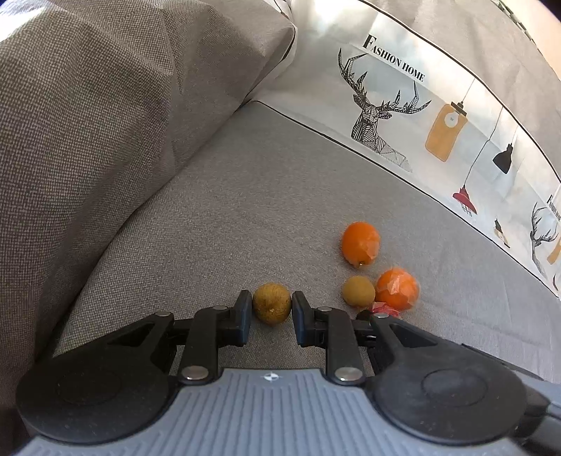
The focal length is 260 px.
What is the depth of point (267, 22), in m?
0.203
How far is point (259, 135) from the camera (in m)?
0.294
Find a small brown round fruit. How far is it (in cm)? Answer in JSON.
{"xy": [271, 298], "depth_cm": 14.7}
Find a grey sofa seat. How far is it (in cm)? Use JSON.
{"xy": [262, 206], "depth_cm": 23.4}
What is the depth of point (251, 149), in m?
0.272
